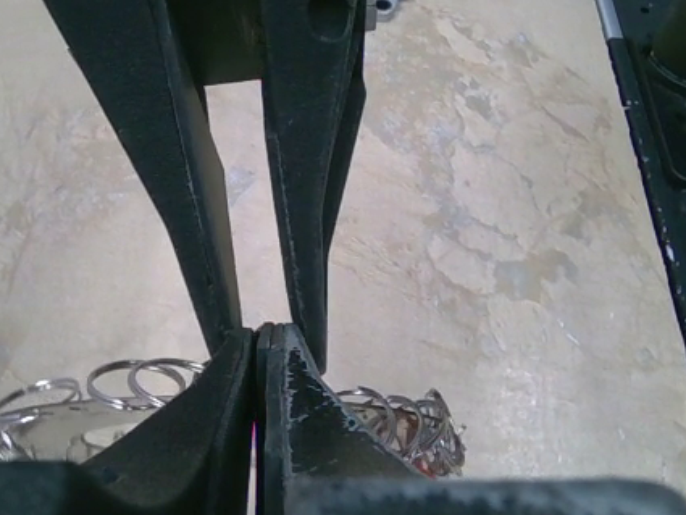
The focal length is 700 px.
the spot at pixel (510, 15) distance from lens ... 50 cm
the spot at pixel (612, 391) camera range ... 36 cm
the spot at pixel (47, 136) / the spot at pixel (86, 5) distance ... 33 cm
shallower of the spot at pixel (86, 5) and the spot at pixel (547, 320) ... The spot at pixel (86, 5)
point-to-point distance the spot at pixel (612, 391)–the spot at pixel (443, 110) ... 20 cm
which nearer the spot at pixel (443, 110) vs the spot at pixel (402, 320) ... The spot at pixel (402, 320)
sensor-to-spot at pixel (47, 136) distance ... 41 cm
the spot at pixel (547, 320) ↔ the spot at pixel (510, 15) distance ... 24 cm
